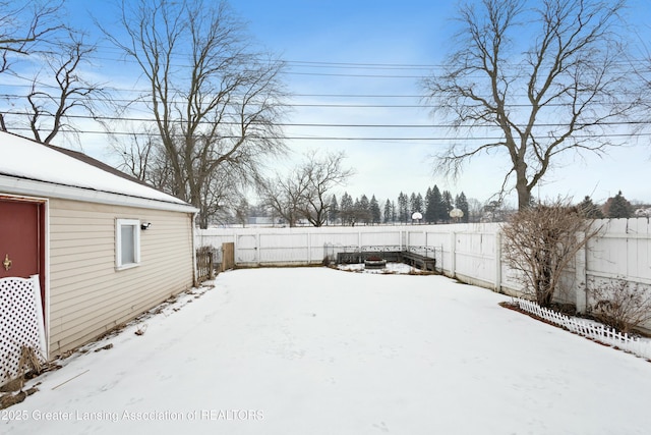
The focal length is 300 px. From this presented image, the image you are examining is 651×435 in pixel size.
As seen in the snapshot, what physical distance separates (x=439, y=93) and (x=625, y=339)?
11.3 meters

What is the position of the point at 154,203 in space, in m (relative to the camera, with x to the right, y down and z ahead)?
(-3.86, -0.32, 6.65)

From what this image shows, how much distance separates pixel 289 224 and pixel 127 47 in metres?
21.2

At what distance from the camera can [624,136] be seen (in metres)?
9.93

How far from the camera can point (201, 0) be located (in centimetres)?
1425

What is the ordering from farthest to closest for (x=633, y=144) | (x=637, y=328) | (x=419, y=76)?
(x=419, y=76) → (x=633, y=144) → (x=637, y=328)

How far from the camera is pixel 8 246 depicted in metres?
3.48

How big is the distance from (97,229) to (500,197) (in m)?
13.7

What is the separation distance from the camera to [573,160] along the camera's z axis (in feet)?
37.9

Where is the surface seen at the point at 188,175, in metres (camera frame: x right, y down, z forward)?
(-7.16, -2.18, 15.48)

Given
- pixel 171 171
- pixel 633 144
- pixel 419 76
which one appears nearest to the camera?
pixel 633 144

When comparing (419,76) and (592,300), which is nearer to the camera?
(592,300)

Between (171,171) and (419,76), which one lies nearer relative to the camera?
(419,76)

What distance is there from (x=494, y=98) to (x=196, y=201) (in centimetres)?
1520

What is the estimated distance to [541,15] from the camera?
1116 cm

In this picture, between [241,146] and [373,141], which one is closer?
[373,141]

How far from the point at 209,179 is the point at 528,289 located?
2081 centimetres

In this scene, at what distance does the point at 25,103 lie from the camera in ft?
41.8

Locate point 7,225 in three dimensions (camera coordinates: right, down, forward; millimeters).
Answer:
(-3731, 96, 3471)

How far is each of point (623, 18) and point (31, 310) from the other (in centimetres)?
1654

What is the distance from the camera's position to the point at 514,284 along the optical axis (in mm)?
7469

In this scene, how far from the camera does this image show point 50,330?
156 inches

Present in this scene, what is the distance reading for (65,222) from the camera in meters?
4.32
